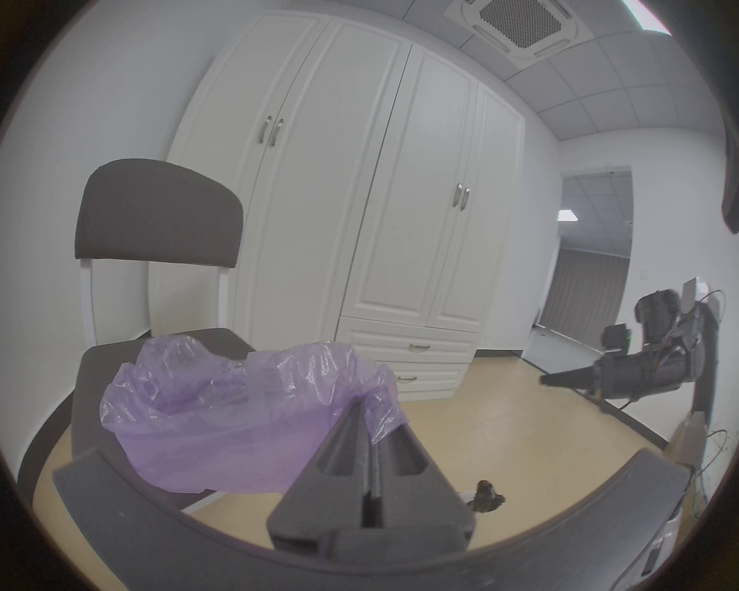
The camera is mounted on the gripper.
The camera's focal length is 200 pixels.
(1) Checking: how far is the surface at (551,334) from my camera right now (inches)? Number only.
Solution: 159.6
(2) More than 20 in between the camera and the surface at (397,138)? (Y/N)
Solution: Y
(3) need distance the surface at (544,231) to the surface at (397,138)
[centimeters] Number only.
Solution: 219.2
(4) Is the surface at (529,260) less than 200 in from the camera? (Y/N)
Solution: Y
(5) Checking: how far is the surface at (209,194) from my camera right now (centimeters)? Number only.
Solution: 34.5
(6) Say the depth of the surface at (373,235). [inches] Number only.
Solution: 28.6
